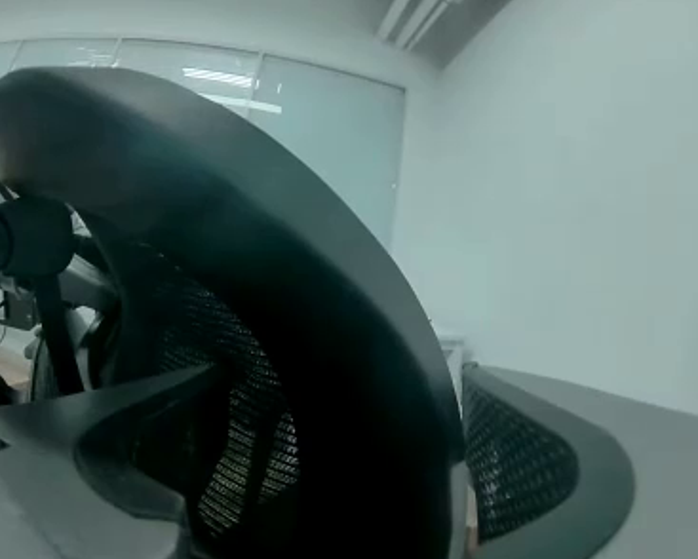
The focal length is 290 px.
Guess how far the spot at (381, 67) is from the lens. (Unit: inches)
67.6 inches
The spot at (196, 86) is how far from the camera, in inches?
57.5 inches
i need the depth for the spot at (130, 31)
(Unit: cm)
124.5 centimetres
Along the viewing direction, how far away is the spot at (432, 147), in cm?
189.3 centimetres
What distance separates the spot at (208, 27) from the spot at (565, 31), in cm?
217.1 centimetres
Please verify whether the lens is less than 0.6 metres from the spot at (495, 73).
No
